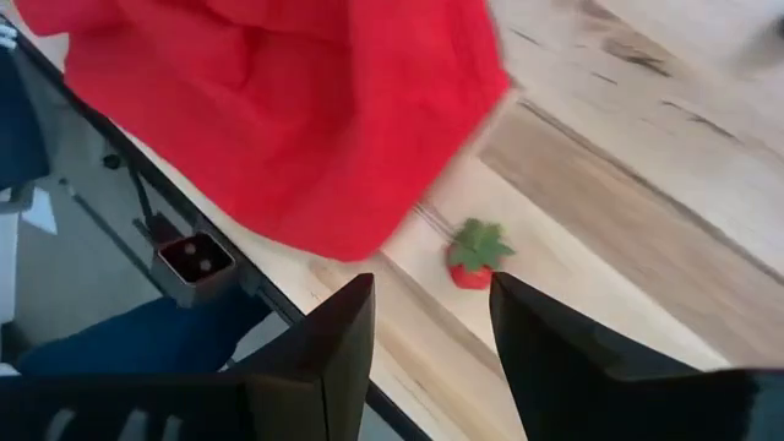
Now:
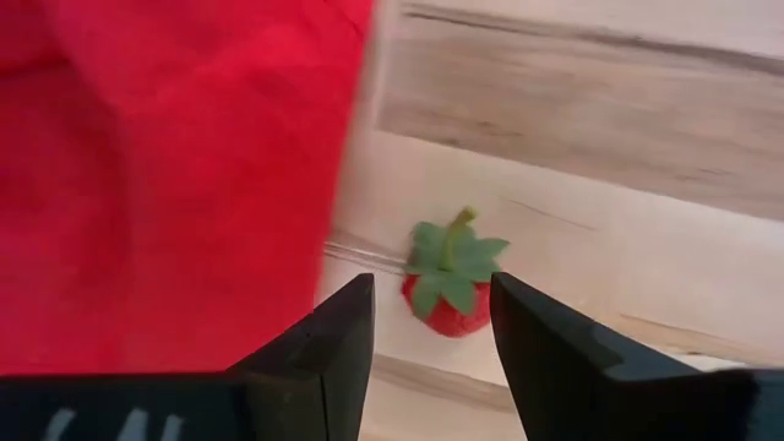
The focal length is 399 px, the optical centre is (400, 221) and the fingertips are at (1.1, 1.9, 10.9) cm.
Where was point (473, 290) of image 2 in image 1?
[481, 268]
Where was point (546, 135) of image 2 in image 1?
[569, 206]
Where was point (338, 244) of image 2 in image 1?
[422, 207]
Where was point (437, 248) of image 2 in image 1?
[473, 235]
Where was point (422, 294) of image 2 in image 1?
[453, 256]
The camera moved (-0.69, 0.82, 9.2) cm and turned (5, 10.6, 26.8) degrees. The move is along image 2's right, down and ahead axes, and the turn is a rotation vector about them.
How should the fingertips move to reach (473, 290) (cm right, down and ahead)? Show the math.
Match in image 1: (481, 268)
Lens distortion: small
Corrected for the turn = (481, 268) rotated by (-5, -10.6, -26.8) degrees = (429, 277)
Parallax in x = 429 - 473 = -44 px
Pixels from centre = 429 - 400 = 29 px
Depth = (focal length × move right - pixels from centre × move ahead) / parallax = (399 × (-0.69) - 29 × 9.2) / (-44) = (-275.31 - 266.8) / (-44) = -542.11 / (-44) = 12.3 cm
Right of the camera = (x - centre x) × depth / focal length = (473 - 400) × 12.3 / 399 = 2.3 cm
Down from the camera = (y - centre y) × depth / focal length = (290 - 221) × 12.3 / 399 = 2.1 cm
Offset = (right, down, depth) - fingertips = (2.3, 2.1, 12.3) - (1.1, 1.9, 10.9) = (1.2, 0.2, 1.4) cm
Would the fingertips close on that exact spot? maybe
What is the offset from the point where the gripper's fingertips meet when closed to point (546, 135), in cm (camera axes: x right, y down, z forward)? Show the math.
Match in image 1: (569, 206)
Lens distortion: small
Corrected for the turn = (569, 206) rotated by (-5, -10.6, -26.8) degrees = (474, 186)
Parallax in x = 474 - 546 = -72 px
Pixels from centre = 474 - 400 = 74 px
Depth = (focal length × move right - pixels from centre × move ahead) / parallax = (399 × (-0.69) - 74 × 9.2) / (-72) = (-275.31 - 680.8) / (-72) = -956.11 / (-72) = 13.3 cm
Right of the camera = (x - centre x) × depth / focal length = (546 - 400) × 13.3 / 399 = 4.9 cm
Down from the camera = (y - centre y) × depth / focal length = (135 - 221) × 13.3 / 399 = -2.9 cm
Offset = (right, down, depth) - fingertips = (4.9, -2.9, 13.3) - (1.1, 1.9, 10.9) = (3.8, -4.8, 2.4) cm
Would the fingertips close on that exact spot? no
